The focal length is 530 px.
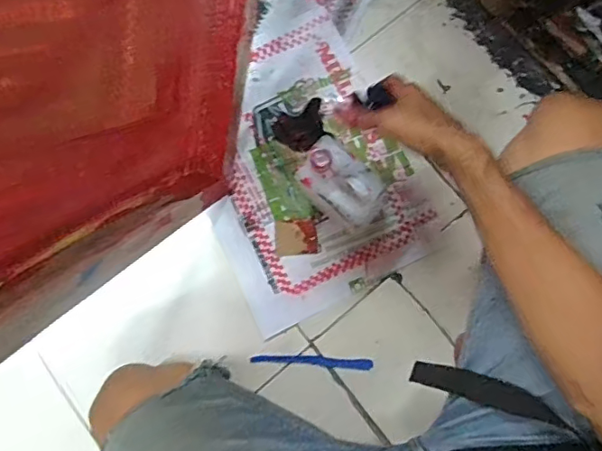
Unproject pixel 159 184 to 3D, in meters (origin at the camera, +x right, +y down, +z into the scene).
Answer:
(-0.170, -0.052, 0.668)

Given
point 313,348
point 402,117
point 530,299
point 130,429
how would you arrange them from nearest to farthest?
point 530,299
point 402,117
point 130,429
point 313,348

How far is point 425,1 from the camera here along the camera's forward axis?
2.580 feet

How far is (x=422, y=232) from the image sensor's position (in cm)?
75.3

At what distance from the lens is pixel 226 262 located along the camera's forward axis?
0.789m

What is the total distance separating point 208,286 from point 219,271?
1.00 inches

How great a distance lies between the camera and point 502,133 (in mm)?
775

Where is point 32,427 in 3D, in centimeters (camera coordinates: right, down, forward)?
(-39.5, 29.6, 88.5)

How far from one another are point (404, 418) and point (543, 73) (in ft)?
1.759

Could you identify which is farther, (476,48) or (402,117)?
(476,48)

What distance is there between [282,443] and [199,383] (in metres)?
0.125

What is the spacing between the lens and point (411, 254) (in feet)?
2.478

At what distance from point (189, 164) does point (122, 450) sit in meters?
0.336

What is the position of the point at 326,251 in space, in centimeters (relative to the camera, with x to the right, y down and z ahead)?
(3.8, 3.5, 77.5)

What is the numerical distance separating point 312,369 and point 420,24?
1.755 feet

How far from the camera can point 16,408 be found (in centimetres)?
87.8

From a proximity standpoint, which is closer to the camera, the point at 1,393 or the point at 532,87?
the point at 532,87

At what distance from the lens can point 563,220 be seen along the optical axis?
485 mm

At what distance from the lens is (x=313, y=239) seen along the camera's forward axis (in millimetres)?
778

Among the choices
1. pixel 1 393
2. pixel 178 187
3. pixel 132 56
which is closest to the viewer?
pixel 132 56

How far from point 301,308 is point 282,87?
12.90 inches

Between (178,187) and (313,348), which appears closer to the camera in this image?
(178,187)

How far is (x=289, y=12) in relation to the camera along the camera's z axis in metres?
0.814
